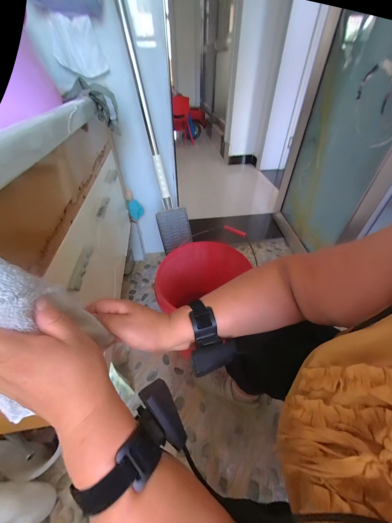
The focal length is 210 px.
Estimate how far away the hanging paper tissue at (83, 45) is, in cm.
67.3
